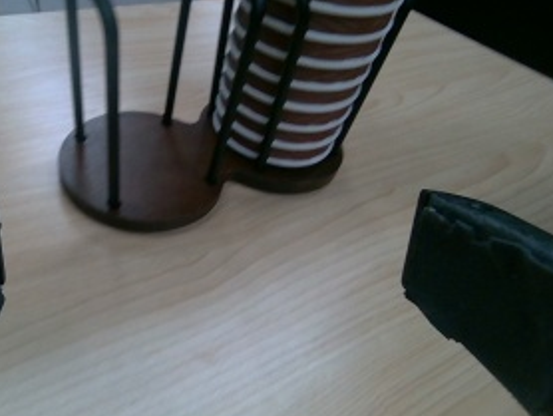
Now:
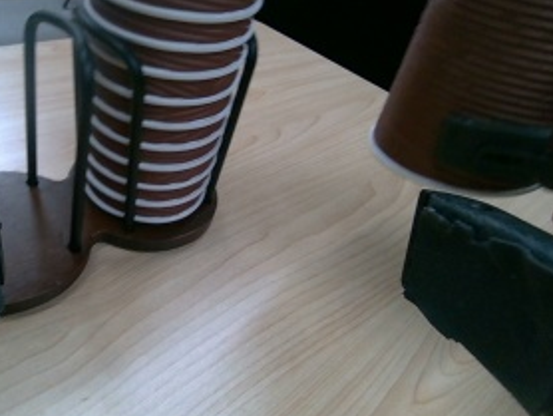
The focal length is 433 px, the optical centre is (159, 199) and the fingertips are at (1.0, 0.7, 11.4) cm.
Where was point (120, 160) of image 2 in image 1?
[265, 99]
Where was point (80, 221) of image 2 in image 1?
[218, 157]
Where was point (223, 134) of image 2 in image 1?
[363, 82]
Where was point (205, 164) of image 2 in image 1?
[344, 109]
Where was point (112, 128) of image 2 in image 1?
[263, 66]
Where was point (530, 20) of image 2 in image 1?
out of view
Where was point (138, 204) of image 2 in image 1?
[274, 145]
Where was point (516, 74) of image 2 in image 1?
out of view
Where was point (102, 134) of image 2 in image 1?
[250, 73]
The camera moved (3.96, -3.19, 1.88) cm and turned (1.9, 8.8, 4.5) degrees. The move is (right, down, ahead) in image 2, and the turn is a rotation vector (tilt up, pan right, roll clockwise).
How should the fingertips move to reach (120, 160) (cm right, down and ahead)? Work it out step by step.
In image 1: (265, 99)
Lens distortion: small
Corrected for the turn = (265, 99) rotated by (-1.9, -8.8, -4.5) degrees = (189, 111)
Disparity in x = 189 - 120 = 69 px
Pixels from centre = 189 - 159 = 30 px
Depth = (focal length · move right - pixels from centre · move ahead) / disparity = (433 · 3.96 - 30 · 1.88) / 69 = (1714.68 - 56.4) / 69 = 1658.28 / 69 = 24.0 cm
Right of the camera = (x - centre x) · depth / focal length = (120 - 159) · 24.0 / 433 = -2.2 cm
Down from the camera = (y - centre y) · depth / focal length = (160 - 199) · 24.0 / 433 = -2.2 cm
Offset = (right, down, depth) - fingertips = (-2.2, -2.2, 24.0) - (1.0, 0.7, 11.4) = (-3.2, -2.9, 12.6) cm
Is that point where the fingertips would close? no
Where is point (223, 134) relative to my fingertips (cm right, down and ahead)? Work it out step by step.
In image 1: (363, 82)
Lens distortion: small
Corrected for the turn = (363, 82) rotated by (-1.9, -8.8, -4.5) degrees = (277, 91)
Disparity in x = 277 - 223 = 54 px
Pixels from centre = 277 - 159 = 118 px
Depth = (focal length · move right - pixels from centre · move ahead) / disparity = (433 · 3.96 - 118 · 1.88) / 54 = (1714.68 - 221.84) / 54 = 1492.84 / 54 = 27.6 cm
Right of the camera = (x - centre x) · depth / focal length = (223 - 159) · 27.6 / 433 = 4.1 cm
Down from the camera = (y - centre y) · depth / focal length = (134 - 199) · 27.6 / 433 = -4.1 cm
Offset = (right, down, depth) - fingertips = (4.1, -4.1, 27.6) - (1.0, 0.7, 11.4) = (3.1, -4.8, 16.2) cm
Is that point where the fingertips would close? no
